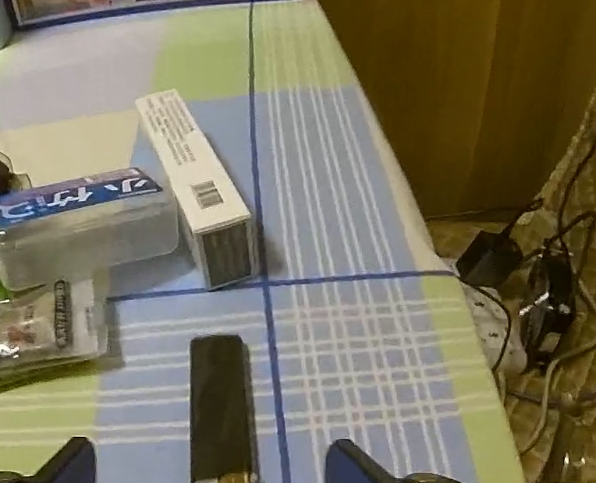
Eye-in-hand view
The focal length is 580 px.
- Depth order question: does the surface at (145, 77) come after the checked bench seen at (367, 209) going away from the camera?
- Yes
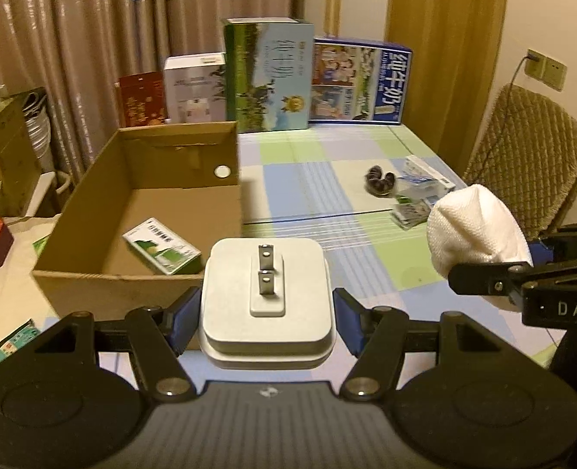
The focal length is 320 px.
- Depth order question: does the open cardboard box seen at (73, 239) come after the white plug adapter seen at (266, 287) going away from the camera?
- Yes
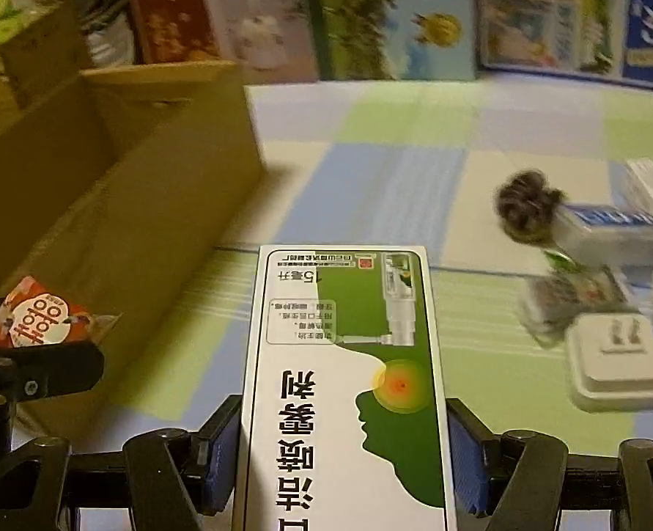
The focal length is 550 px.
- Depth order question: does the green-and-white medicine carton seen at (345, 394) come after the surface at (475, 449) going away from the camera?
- Yes
